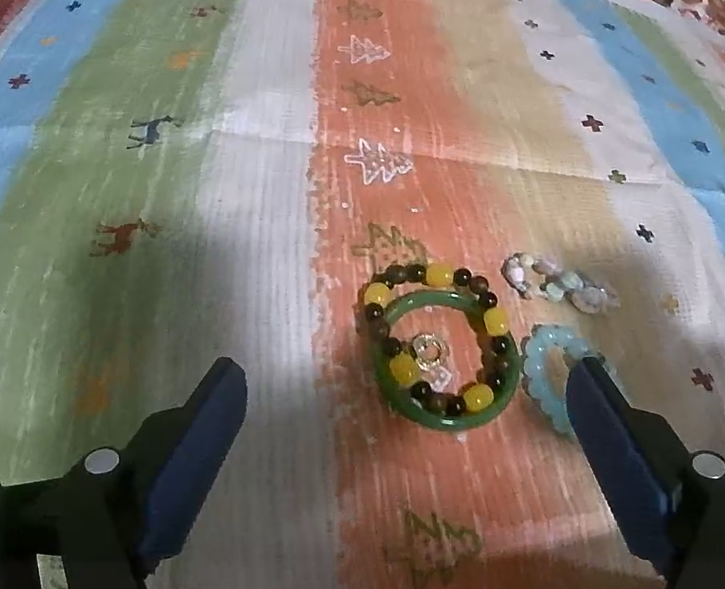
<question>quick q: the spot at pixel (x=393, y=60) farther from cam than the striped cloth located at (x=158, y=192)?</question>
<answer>Yes</answer>
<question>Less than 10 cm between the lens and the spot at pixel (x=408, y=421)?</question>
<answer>No</answer>
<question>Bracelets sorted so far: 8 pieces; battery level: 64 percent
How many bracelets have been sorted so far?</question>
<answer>So far, 8 pieces have been sorted.</answer>
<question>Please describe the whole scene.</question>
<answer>A few pieces of jewellery lie on a colourful patterned cloth, most of them grouped to the right of the middle. Two dark gripper fingers reach in from the lower left and lower right.</answer>
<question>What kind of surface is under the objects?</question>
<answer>They are on a fabric with wide coloured stripes and small printed trees, animals and crosses.</answer>
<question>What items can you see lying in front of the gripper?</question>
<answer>There is a green bangle, a bracelet of yellow and dark beads, a light blue beaded bracelet, a pale multicoloured beaded piece and a small ring-like item.</answer>
